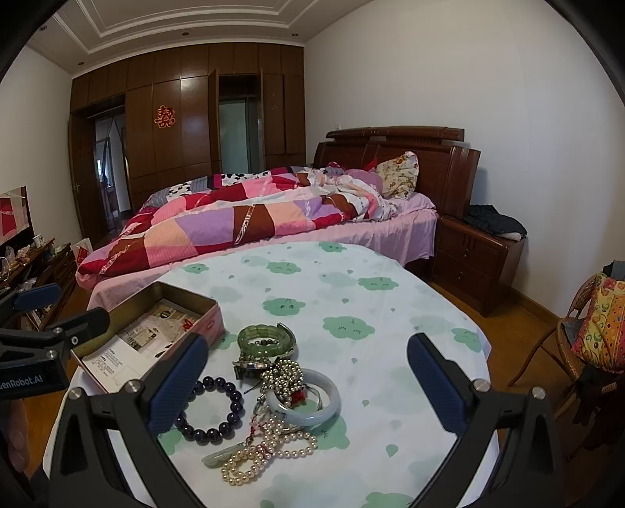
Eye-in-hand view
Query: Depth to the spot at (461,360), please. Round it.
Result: 0.2 m
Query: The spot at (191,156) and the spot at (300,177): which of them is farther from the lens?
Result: the spot at (191,156)
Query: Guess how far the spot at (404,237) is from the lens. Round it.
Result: 1.2 m
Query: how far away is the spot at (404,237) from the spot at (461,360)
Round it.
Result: 1.1 m
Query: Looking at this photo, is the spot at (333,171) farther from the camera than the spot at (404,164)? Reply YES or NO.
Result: YES
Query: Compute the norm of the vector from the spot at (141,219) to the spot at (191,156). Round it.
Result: 2.0 m
